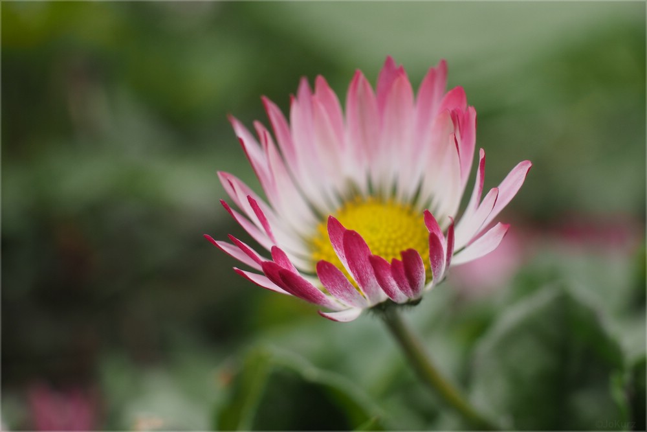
The distance from the camera to the out-of-focus pink blossom @ (491, 267) comes out to 12.6 cm.
The estimated distance from the elongated petal @ (361, 127) to the out-of-focus pink blossom @ (491, 267) is 5.8 cm.
The distance between the lens and the pink petal @ (397, 135) is 7.1 cm.
